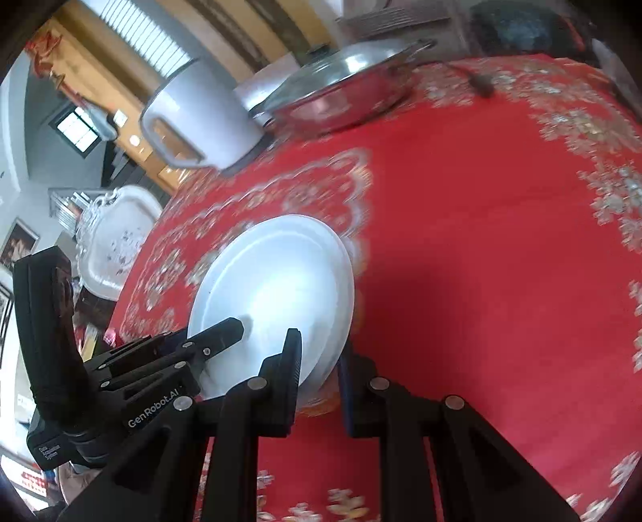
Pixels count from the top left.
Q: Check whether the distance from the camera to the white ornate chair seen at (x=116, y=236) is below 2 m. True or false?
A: True
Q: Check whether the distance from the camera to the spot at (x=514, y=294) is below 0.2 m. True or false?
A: True
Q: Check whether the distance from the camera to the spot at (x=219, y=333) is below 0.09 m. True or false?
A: False
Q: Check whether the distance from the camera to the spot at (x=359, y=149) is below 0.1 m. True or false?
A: False
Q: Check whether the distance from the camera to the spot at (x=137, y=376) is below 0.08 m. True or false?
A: False
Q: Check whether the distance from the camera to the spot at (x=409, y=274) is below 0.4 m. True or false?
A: True
